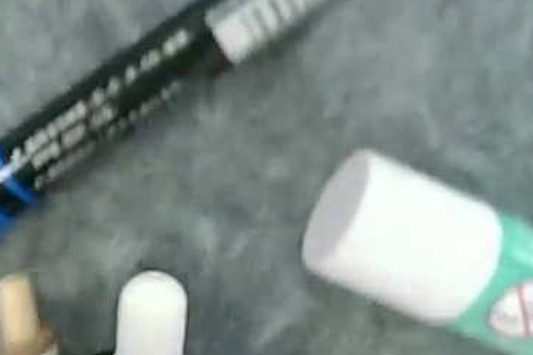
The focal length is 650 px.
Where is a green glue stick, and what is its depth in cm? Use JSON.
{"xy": [392, 234], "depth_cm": 9.0}
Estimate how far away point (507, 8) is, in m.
0.093
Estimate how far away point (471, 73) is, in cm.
9.7
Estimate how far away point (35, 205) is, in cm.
10.7
